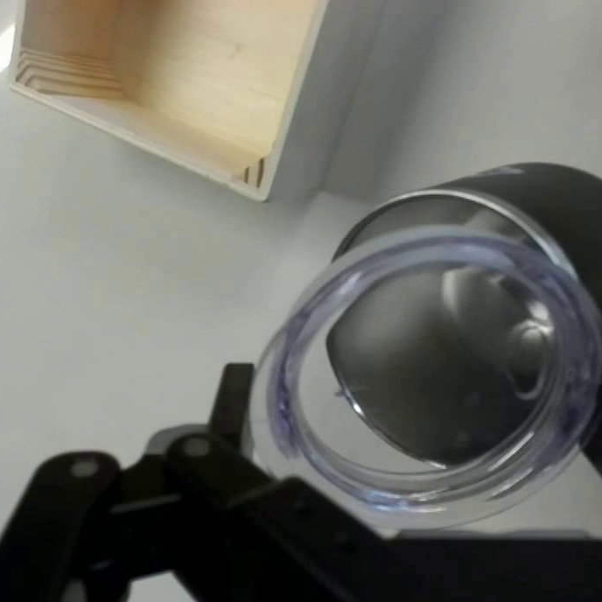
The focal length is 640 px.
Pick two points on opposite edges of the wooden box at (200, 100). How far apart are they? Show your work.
True size ≈ 13.4 cm
Edges: (37, 100), (351, 100)
Apparent size = 351 − 37 = 314 px
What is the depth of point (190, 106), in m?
0.315
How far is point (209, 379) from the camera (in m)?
0.360
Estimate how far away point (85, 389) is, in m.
0.399
